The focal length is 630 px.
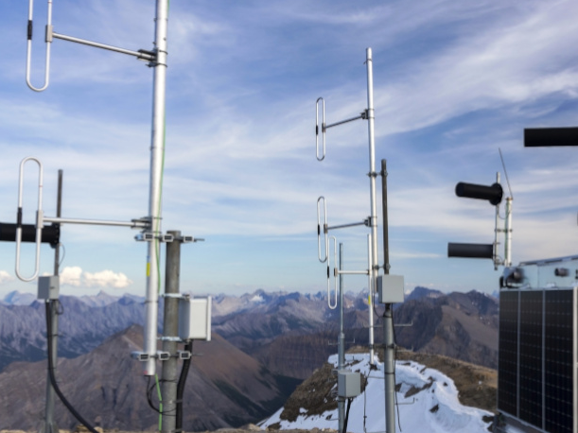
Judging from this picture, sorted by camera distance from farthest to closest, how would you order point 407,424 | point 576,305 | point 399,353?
point 399,353 > point 407,424 > point 576,305

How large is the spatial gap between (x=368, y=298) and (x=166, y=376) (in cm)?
631

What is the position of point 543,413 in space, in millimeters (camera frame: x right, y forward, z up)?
(4883, 11567, -3786)

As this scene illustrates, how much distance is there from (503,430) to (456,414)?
2019cm

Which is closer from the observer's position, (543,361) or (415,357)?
(543,361)

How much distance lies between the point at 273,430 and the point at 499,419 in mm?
6367

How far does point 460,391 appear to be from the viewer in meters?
37.1

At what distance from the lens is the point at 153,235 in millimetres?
7253

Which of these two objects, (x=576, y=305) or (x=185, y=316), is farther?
(x=576, y=305)

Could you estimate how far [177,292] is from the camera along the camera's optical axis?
24.1ft

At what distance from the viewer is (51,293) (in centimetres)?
1269

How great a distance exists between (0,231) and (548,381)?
10070 millimetres

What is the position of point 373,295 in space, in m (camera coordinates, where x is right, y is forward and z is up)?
(1.67, 12.21, -1.56)

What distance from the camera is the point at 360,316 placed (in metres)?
16.0

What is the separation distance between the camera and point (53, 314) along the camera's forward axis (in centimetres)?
1306

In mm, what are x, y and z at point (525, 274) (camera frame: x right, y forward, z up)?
(4949, 12733, -1217)

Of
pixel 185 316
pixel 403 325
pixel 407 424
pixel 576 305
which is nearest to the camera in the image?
pixel 185 316

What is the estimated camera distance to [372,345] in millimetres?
12330

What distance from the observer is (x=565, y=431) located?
34.9ft

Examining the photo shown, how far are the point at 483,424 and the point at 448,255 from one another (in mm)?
20245

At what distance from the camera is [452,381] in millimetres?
39556

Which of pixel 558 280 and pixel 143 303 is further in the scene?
pixel 558 280

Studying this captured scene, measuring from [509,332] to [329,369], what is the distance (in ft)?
180
